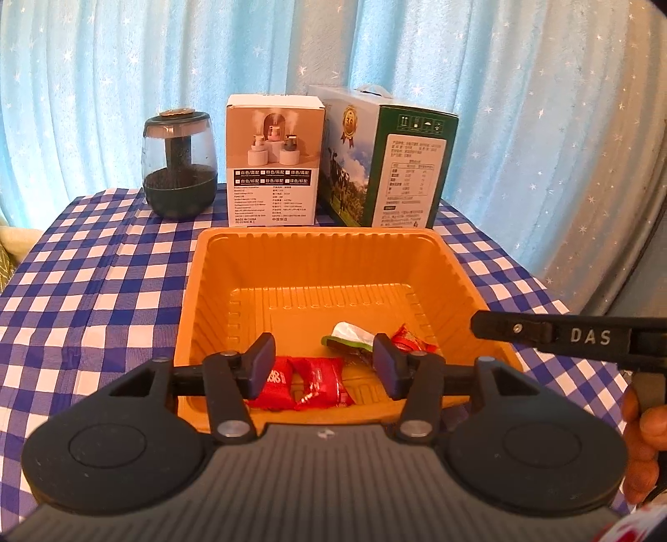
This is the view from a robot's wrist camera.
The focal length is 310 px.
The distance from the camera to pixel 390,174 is 0.38m.
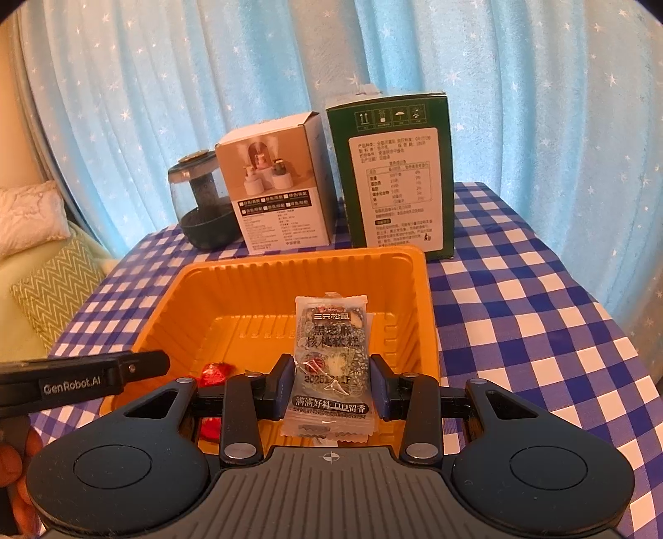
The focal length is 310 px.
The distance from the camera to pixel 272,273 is 0.32m.
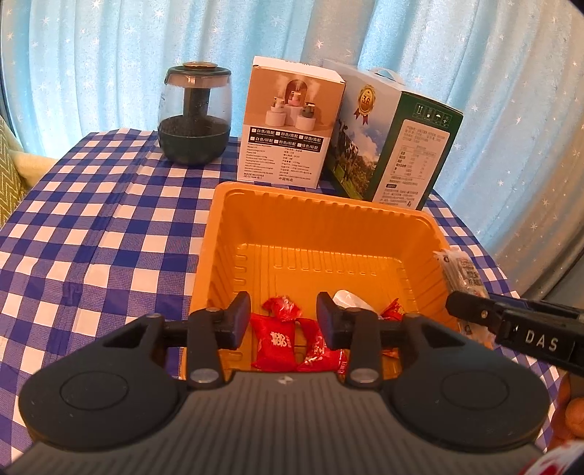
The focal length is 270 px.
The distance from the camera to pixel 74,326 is 0.19m.
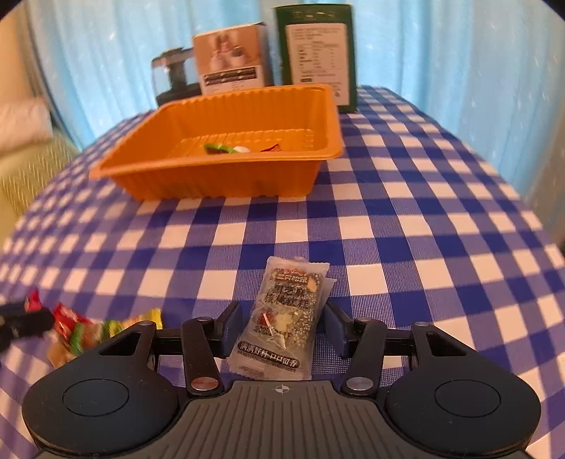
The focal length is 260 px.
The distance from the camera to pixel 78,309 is 0.19m.
